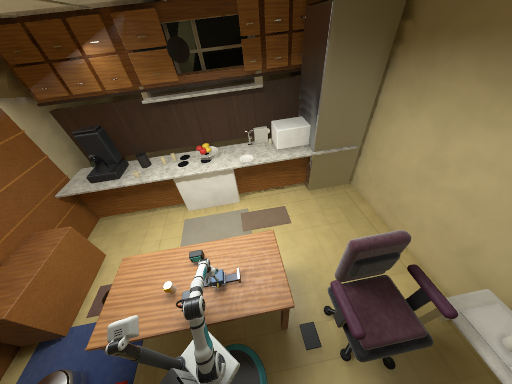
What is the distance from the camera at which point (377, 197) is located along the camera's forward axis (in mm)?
3133

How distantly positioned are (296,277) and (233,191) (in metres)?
1.793

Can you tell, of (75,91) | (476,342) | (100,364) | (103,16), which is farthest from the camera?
(75,91)

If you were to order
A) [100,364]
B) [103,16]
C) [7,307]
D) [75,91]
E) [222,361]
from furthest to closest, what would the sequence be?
[75,91] > [103,16] > [100,364] > [7,307] > [222,361]

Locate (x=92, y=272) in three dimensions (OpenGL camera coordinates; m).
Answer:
(-2.415, -1.189, -2.744)

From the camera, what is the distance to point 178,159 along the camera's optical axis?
3378 mm

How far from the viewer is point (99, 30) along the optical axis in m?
2.393

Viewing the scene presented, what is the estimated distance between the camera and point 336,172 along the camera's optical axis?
139.40 inches

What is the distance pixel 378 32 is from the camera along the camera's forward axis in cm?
219.2

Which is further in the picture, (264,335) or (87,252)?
(87,252)

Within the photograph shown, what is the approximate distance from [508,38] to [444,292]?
2.548 meters

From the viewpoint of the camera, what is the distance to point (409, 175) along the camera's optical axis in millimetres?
2462

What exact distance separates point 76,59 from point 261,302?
3.922 metres

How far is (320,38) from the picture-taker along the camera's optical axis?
2.315m

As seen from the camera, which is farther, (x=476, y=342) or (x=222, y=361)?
(x=476, y=342)

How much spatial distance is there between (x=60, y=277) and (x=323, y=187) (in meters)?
4.206

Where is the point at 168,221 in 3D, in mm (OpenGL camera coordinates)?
(-1644, -554, -3491)

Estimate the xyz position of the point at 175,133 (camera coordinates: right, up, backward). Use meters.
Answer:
(-1.528, 1.110, -3.526)

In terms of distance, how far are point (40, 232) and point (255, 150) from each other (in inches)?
129.43

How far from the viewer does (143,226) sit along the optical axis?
345.4 cm

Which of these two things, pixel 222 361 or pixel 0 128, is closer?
pixel 222 361

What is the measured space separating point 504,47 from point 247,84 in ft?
8.991

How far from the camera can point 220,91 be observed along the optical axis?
9.768 ft
